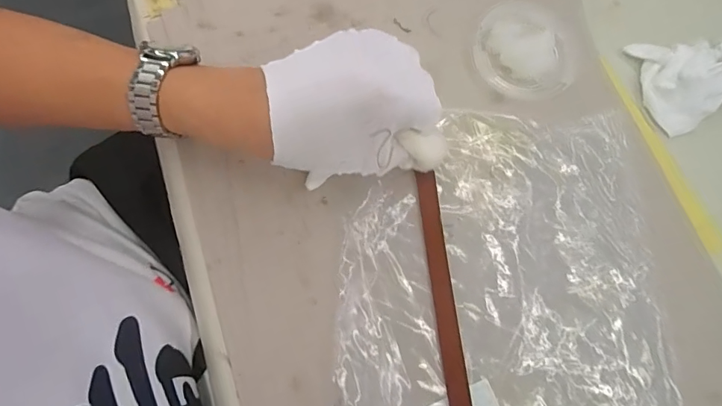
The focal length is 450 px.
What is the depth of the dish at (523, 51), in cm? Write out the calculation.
Edge pixels: (472, 54), (574, 54)
Actual span ≈ 9.8 cm
Apparent span = 574 - 472 = 102 px
Distance = focal length * actual span / apparent span = 450 * 9.8 / 102 = 43.2 cm
